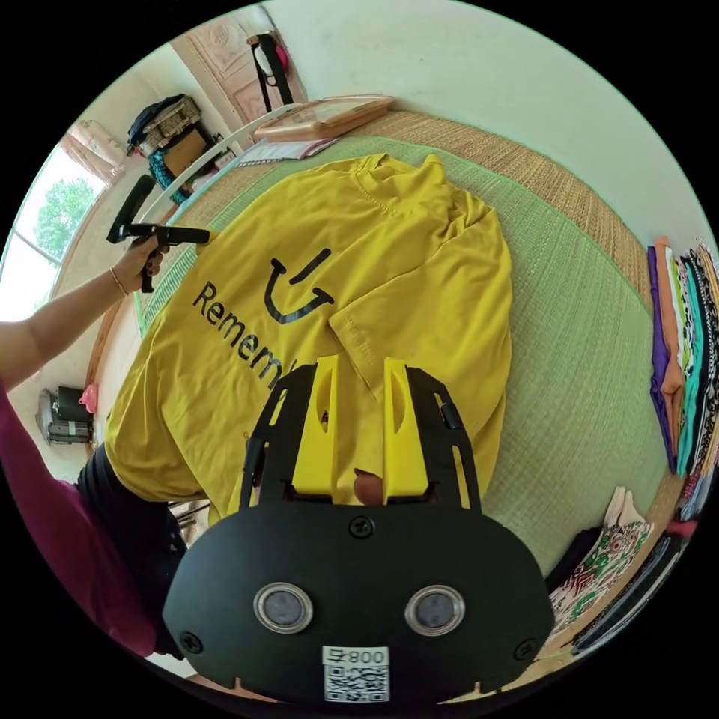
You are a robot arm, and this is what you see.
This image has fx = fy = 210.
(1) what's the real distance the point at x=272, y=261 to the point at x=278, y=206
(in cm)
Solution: 13.9
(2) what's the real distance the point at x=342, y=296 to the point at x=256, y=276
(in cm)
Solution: 14.0
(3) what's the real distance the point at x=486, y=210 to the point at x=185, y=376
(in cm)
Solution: 49.0
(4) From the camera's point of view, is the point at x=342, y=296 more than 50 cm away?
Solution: no
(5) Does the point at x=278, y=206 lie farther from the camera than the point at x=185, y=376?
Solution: yes
